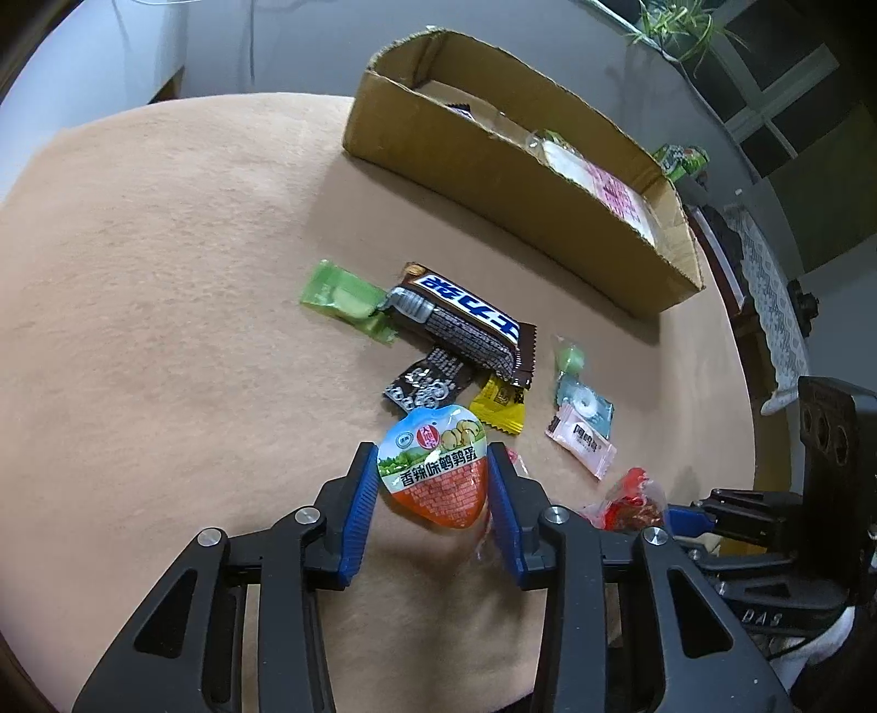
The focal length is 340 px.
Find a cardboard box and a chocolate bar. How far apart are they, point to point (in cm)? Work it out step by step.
Cardboard box: at (445, 109), depth ~ 12.5 cm
Chocolate bar: at (470, 328), depth ~ 14.0 cm
Difference across the image ~ 10.5 cm
Depth difference = 14.0 - 12.5 = 1.5 cm
Straight-line distance = sqrt(difference across the image**2 + depth difference**2) = sqrt(10.5**2 + 1.5**2) = 10.6 cm
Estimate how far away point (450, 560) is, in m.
0.130
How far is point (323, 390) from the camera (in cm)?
13.3
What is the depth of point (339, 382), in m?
0.136
